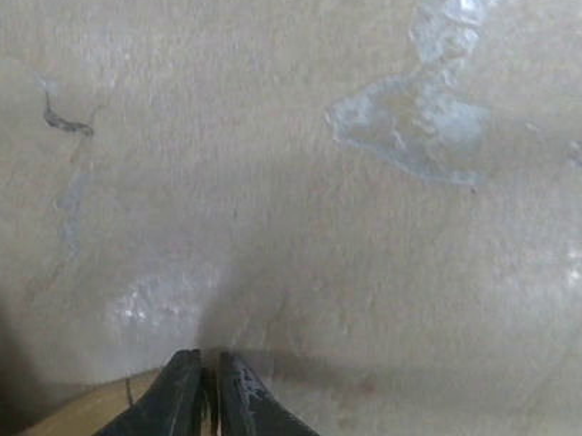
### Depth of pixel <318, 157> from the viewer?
13.6 centimeters.

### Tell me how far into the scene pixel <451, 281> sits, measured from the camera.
13.9 centimeters.

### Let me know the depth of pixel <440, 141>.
13.2 centimeters.

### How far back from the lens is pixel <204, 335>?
15.0 centimeters.

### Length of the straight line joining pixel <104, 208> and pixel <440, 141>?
7.7 centimeters.

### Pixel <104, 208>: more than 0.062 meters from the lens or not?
Yes.

